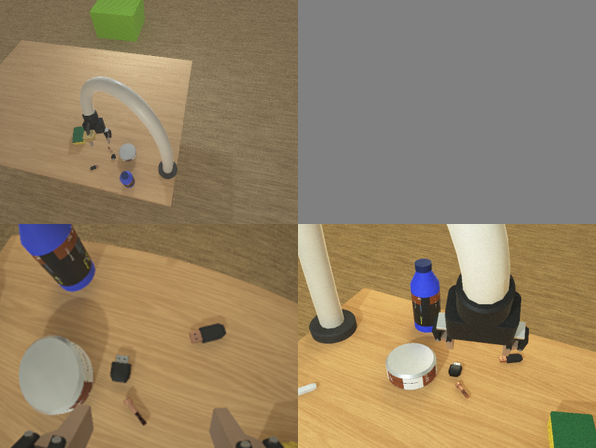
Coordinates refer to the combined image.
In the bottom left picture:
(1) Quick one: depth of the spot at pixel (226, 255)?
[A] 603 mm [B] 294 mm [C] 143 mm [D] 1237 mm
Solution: D
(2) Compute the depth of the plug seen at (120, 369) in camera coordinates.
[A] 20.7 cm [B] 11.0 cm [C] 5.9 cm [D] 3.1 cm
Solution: A
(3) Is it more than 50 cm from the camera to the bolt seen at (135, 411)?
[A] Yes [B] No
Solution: B
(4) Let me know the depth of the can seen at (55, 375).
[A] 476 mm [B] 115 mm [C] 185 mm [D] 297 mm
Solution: C
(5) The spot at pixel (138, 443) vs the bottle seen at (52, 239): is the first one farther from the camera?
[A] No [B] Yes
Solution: B
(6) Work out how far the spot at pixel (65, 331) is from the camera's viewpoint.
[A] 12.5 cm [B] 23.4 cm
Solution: B
